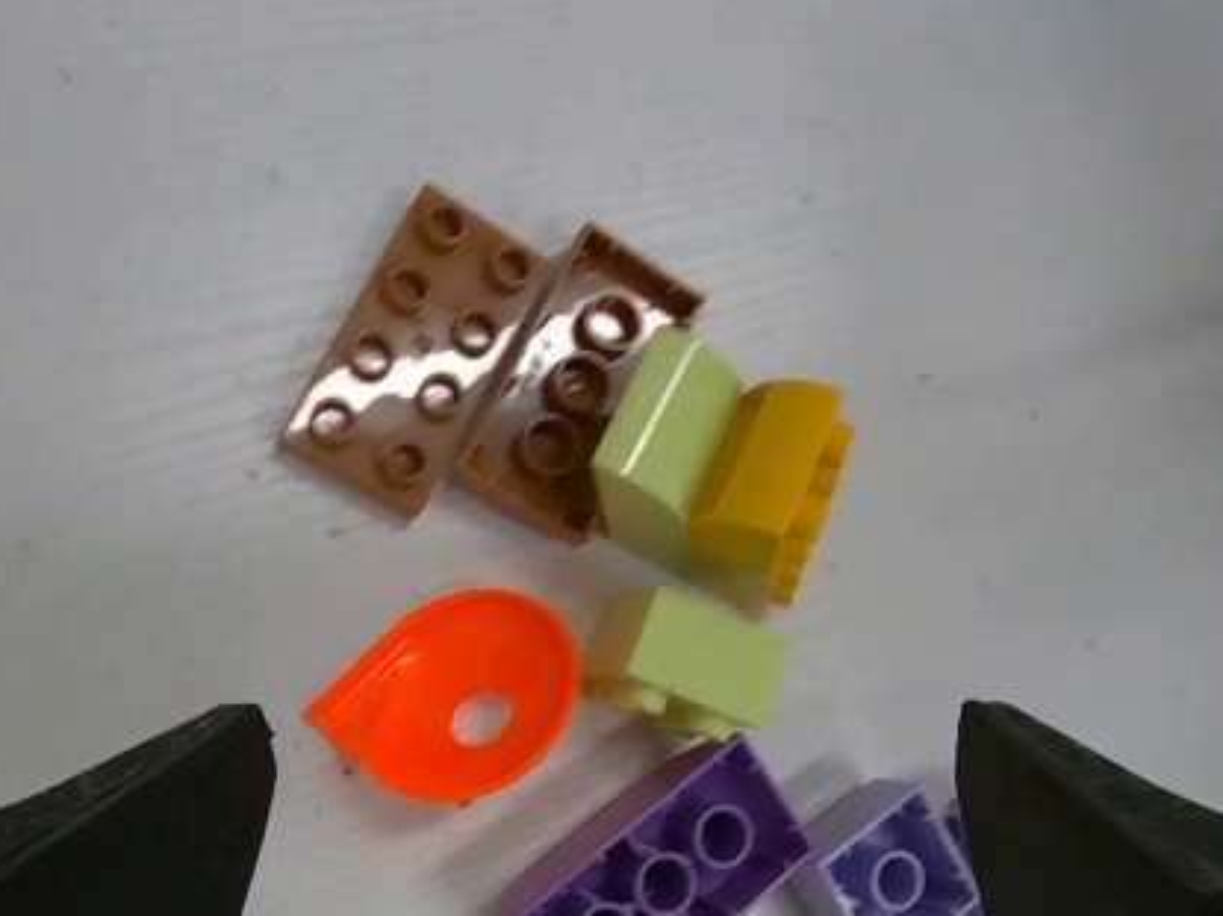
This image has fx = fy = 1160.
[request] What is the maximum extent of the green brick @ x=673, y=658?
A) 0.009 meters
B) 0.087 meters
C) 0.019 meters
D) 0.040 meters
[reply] D) 0.040 meters
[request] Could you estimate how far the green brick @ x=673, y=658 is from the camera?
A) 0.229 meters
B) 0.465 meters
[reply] A) 0.229 meters
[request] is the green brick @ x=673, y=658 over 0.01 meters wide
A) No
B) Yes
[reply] B) Yes
